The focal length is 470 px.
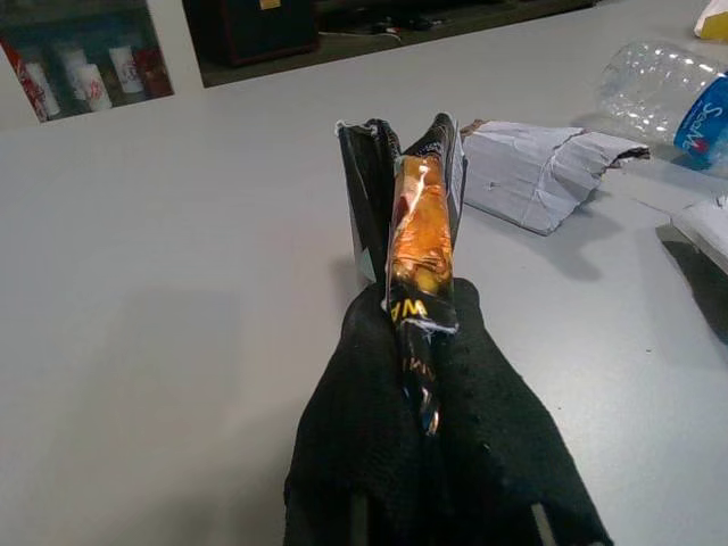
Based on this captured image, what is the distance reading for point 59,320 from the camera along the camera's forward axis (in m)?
0.21

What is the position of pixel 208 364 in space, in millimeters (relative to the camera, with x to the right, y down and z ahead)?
(-62, 36, 180)

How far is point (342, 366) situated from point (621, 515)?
0.11 m

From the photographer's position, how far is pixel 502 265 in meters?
0.23

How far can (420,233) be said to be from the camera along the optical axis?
0.258ft

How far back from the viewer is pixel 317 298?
0.21 m

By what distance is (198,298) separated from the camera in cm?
21.3

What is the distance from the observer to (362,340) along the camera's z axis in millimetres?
71

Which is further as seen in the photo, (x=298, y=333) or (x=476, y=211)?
(x=476, y=211)

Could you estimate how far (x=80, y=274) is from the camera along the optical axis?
232 mm

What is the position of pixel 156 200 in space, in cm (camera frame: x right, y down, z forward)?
(-13.4, -4.5, 29.3)

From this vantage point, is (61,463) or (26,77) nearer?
(61,463)

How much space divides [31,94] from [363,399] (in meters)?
1.02

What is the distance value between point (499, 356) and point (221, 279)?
0.18 m

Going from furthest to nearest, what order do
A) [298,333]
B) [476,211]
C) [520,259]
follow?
[476,211]
[520,259]
[298,333]

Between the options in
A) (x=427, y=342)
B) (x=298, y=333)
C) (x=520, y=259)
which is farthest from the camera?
(x=520, y=259)

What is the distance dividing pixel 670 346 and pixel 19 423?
24.0 centimetres

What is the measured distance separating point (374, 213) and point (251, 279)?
0.12m

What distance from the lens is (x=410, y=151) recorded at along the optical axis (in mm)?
114

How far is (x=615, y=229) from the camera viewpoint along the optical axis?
24.6 cm

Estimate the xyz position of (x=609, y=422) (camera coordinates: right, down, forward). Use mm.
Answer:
(80, 50, 152)

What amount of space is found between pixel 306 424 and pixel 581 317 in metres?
0.16

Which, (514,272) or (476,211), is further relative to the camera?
(476,211)
